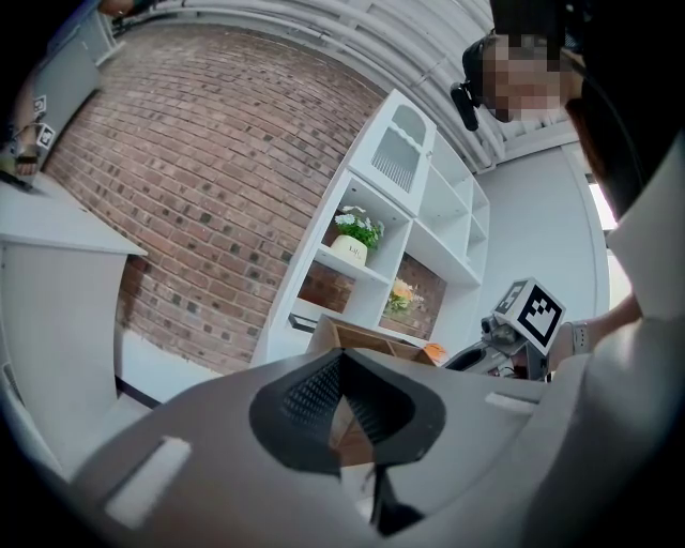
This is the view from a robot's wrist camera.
For the spot at <385, 227> and the spot at <377, 185>, whose distance to the camera is larger? The spot at <385, 227>.
The spot at <239, 293> — depth? Give it in mm. 600mm.
Let me know the depth of the spot at <210, 253>. Give it in mm. 546mm.
nearer the camera? the spot at <349, 210> or the spot at <400, 289> The spot at <349, 210>.
Give me the depth of the spot at <302, 161>. Give it in mm. 688mm.
what's the real distance the spot at <377, 185> to the spot at <302, 161>
Give it in mm. 456mm.
